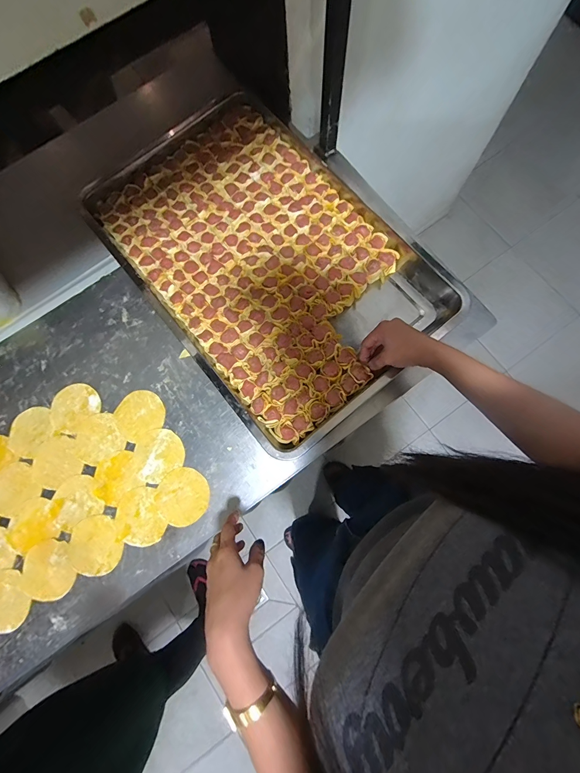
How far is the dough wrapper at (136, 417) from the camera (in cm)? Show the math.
Opposite edges: (117, 428), (162, 401)
True span ~ 8.6 cm
Span in pixels = sqrt((162 - 117)**2 + (428 - 401)**2) = 52 px
Focal length ~ 330 px
Depth = focal length * true span / span in pixels = 330 * 8.6 / 52 = 54.6 cm
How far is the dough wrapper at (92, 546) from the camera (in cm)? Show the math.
Opposite edges: (96, 515), (96, 577)
True span ~ 9.4 cm
Span in pixels = 577 - 515 = 62 px
Depth = focal length * true span / span in pixels = 330 * 9.4 / 62 = 50.0 cm
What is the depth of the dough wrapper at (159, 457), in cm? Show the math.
Opposite edges: (139, 475), (183, 444)
True span ~ 8.8 cm
Span in pixels = sqrt((183 - 139)**2 + (475 - 444)**2) = 54 px
Depth = focal length * true span / span in pixels = 330 * 8.8 / 54 = 53.8 cm
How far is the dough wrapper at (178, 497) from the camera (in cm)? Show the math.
Opposite edges: (182, 467), (182, 528)
True span ~ 9.5 cm
Span in pixels = 528 - 467 = 61 px
Depth = focal length * true span / span in pixels = 330 * 9.5 / 61 = 51.4 cm
